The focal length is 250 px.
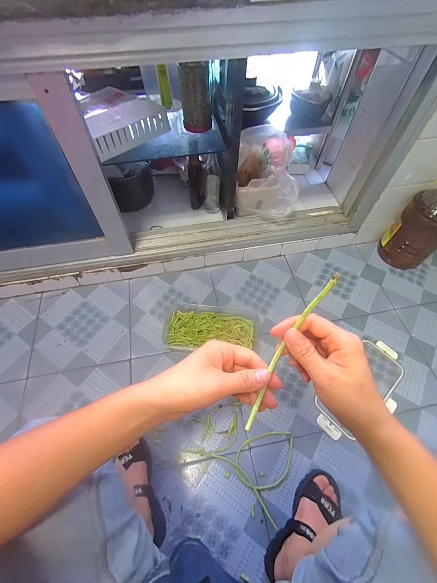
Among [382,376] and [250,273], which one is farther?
[250,273]

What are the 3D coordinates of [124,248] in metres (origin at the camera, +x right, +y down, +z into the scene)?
(-0.303, -0.139, 0.823)

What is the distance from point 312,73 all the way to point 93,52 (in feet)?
3.174

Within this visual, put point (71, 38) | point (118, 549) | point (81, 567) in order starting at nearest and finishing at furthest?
point (81, 567), point (118, 549), point (71, 38)

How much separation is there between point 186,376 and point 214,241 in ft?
2.271

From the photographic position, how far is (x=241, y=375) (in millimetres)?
247

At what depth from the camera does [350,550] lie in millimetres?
289

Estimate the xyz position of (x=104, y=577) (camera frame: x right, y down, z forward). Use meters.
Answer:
(-0.128, 0.320, 0.285)

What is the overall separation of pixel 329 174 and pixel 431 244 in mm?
472

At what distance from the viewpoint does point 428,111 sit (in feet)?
2.062

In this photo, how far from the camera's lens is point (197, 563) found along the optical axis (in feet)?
1.739

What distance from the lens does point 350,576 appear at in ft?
0.880

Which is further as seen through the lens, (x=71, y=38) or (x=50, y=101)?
(x=50, y=101)

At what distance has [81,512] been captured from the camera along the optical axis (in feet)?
0.928

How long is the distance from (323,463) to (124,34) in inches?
39.55

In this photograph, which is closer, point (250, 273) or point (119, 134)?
point (119, 134)

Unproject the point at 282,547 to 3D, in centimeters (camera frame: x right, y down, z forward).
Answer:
(13.0, 51.9, 51.8)

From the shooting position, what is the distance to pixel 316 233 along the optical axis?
92.7 cm

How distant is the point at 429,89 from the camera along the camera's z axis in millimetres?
593

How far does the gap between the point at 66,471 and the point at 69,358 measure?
63.4 centimetres

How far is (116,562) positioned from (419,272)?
1.153 meters

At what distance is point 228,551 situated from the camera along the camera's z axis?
1.862 feet

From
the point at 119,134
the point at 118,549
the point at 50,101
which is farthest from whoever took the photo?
the point at 119,134
